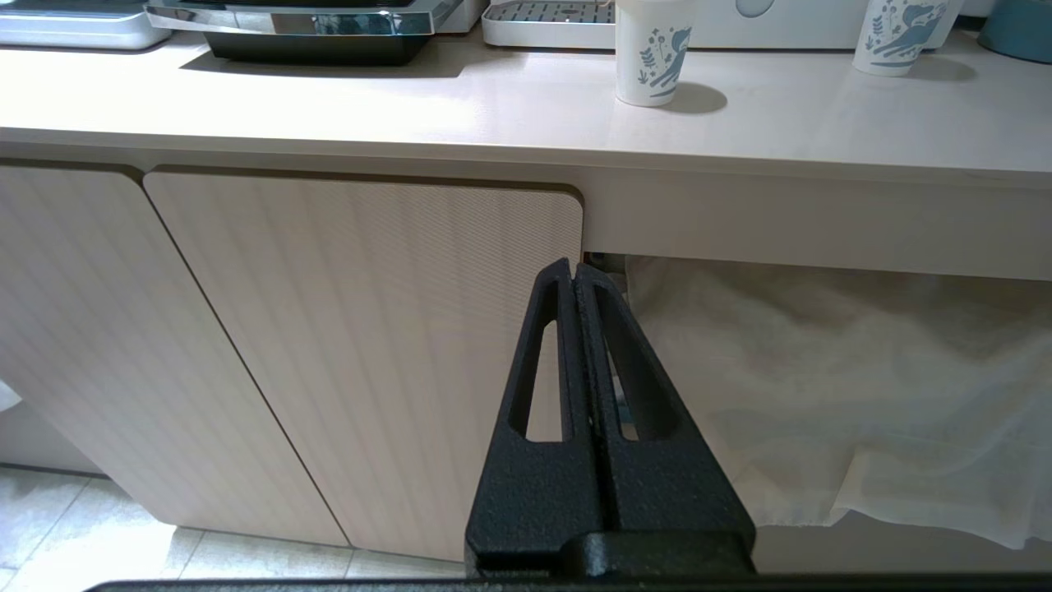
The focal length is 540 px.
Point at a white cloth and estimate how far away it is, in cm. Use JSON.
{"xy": [864, 376], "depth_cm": 69.7}
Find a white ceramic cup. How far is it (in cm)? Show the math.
Location: (648, 89)
Opposite edges: (615, 53), (686, 53)
Size in pixels = 686 − 615 = 71 px
Actual size ≈ 5.9 cm
Depth = focal length × actual size / size in pixels = 540 × 5.9 / 71 = 44.9 cm
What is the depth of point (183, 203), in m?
0.503
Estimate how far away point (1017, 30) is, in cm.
55.1
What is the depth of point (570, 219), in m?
0.460
